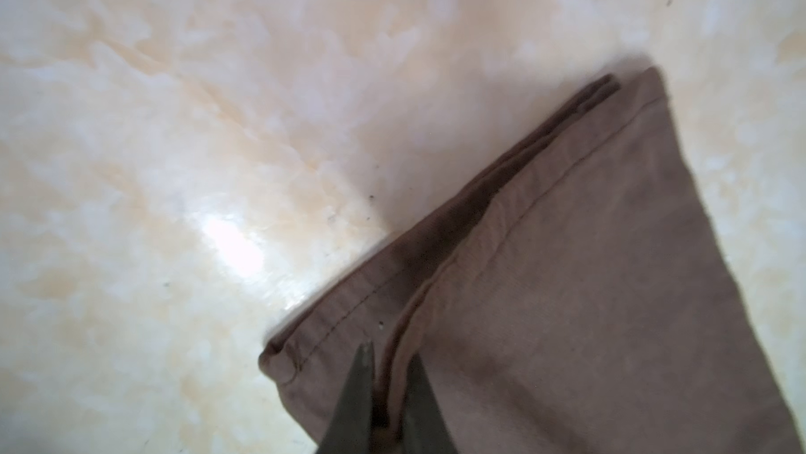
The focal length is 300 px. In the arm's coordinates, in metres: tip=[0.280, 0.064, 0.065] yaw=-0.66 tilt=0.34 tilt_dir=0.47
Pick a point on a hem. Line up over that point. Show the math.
Hem: pixel (322, 333)
Spot straight below the gripper: (369, 291)
Offset right in the image ≈ -0.022 m
Offset up in the image ≈ -0.021 m
Image right, in the arm's axes = (cos(yaw), sin(yaw)) = (cos(-0.66), sin(-0.66)) = (0.790, -0.613)
Image up, in the arm's axes = (-sin(yaw), cos(yaw)) = (0.613, 0.790)
Move = offset right · image right + offset up · image up = -0.022 · (0.790, -0.613) + (-0.021) · (0.613, 0.790) = (-0.030, -0.003) m
Target = tip + move = (0.280, 0.064) + (-0.030, -0.003) = (0.250, 0.061) m
Distance to move = √((-0.030)² + (-0.003)²) = 0.030 m
Lined up to begin with (within 0.02 m)? 0.030 ≥ 0.02, so no
